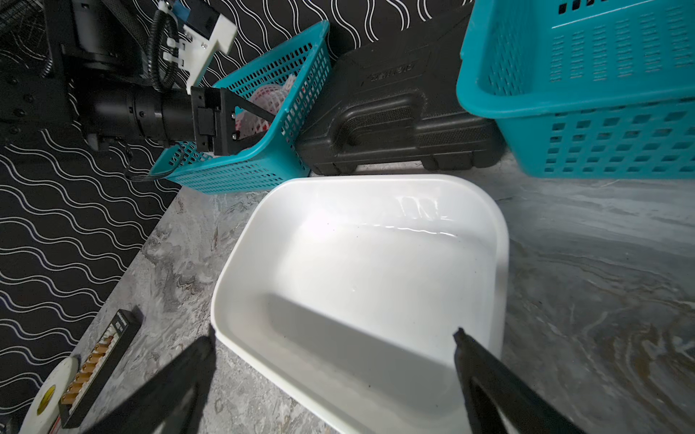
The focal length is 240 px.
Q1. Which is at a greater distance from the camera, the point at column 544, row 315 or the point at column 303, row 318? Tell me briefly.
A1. The point at column 303, row 318 is the farther one.

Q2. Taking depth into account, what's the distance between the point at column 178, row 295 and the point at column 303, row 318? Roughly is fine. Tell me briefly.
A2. 10 inches or so.

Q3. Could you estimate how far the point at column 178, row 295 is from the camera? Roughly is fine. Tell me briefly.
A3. Roughly 16 inches.

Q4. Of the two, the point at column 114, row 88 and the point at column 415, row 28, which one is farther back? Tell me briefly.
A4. The point at column 415, row 28 is further.

